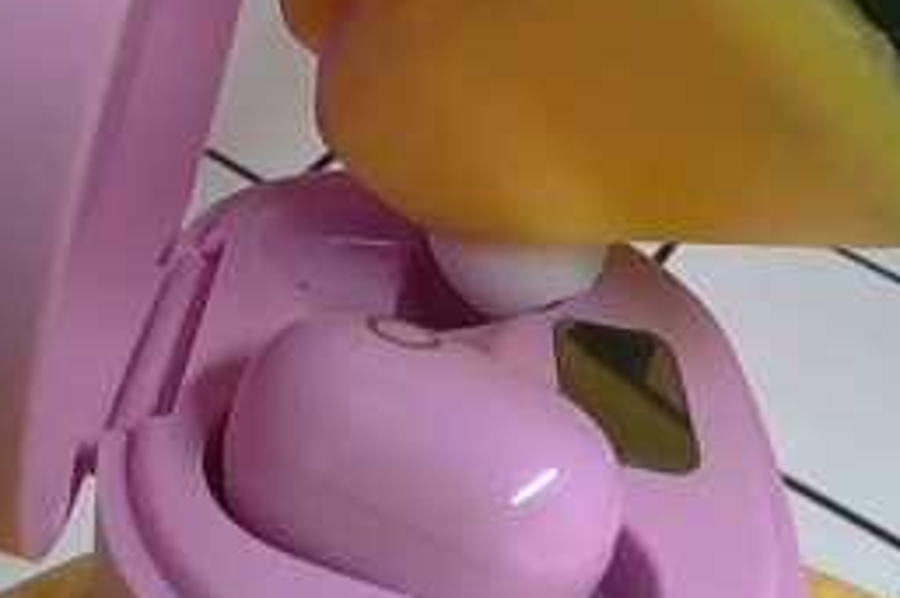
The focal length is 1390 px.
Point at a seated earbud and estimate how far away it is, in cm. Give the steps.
Pixel: (386, 456)
Endpoints: (244, 385), (609, 562)
Size in pixels = sqrt((609 - 244)^2 + (562 - 385)^2) = 406 px
Actual size ≈ 2.1 cm
Distance from the camera = focal length * actual size / size in pixels = 1390 * 2.1 / 406 = 7.2 cm
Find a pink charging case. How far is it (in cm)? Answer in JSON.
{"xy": [50, 333], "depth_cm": 6.6}
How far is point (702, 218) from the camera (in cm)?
8.2
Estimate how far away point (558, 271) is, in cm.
9.4
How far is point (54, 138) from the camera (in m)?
0.06
